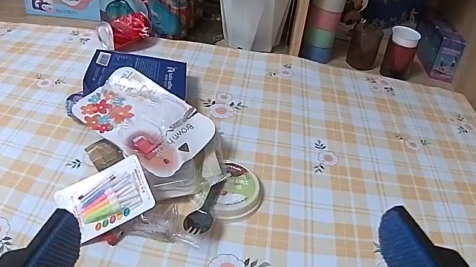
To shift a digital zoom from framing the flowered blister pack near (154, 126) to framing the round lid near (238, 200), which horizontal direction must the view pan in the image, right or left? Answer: right
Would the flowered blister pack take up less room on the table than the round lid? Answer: no
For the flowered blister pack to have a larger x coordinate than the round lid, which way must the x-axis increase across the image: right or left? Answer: left
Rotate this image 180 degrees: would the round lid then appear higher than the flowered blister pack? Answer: yes
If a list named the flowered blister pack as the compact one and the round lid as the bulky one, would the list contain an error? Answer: yes
